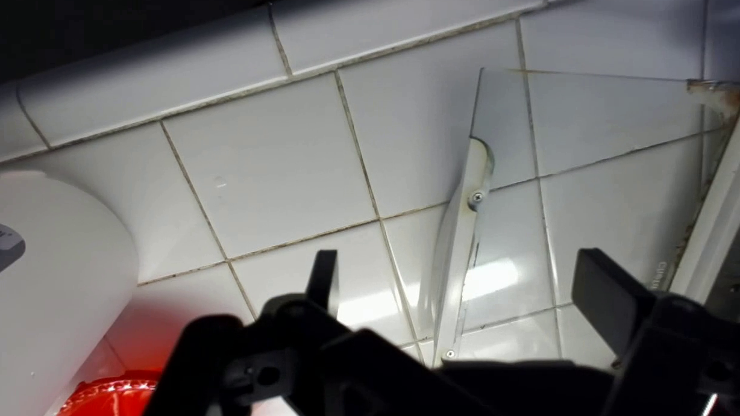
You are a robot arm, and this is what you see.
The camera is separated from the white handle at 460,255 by 30.9 cm.
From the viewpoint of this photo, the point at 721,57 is 27.7 cm away.
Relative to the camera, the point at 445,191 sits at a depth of 30.0 cm.
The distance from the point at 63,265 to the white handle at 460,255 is 23.6 cm.
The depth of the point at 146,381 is 30.0 cm.
